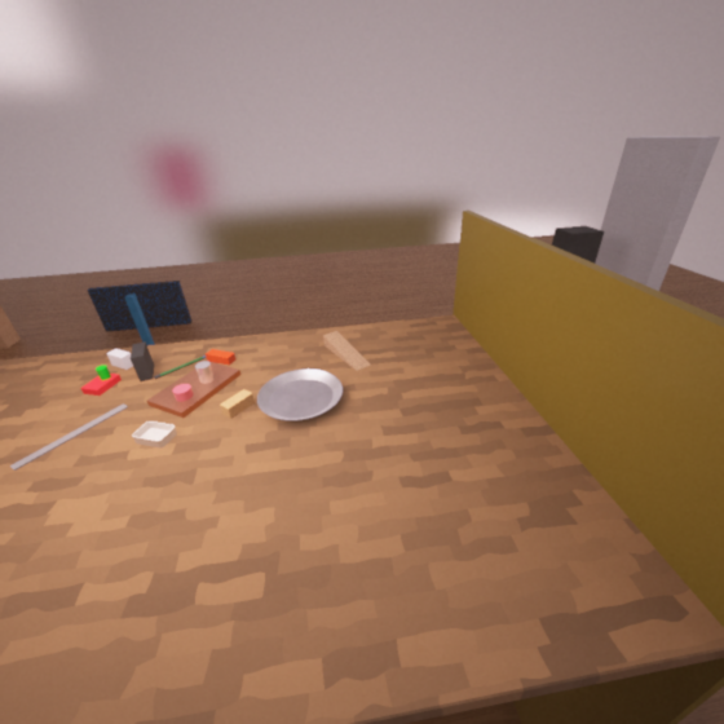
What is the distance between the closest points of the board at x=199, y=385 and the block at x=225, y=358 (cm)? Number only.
2.0
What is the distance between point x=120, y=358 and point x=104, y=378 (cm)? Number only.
7.9
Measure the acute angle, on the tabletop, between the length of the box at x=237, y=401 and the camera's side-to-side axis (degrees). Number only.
55
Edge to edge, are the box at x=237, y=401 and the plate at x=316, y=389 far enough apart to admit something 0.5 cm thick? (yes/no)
Yes
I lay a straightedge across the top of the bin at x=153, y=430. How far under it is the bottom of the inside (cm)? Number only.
1.7
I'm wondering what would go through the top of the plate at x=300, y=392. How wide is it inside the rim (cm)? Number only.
19.3
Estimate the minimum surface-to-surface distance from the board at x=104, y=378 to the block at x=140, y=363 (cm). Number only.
4.6
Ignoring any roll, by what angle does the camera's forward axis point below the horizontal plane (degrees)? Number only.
32
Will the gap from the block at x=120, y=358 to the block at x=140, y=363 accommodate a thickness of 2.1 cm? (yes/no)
Yes
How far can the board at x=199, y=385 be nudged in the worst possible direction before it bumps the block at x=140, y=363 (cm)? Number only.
9.1
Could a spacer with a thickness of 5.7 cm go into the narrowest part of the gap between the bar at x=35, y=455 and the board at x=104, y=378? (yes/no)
Yes
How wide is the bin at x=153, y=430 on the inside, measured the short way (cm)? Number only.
4.5
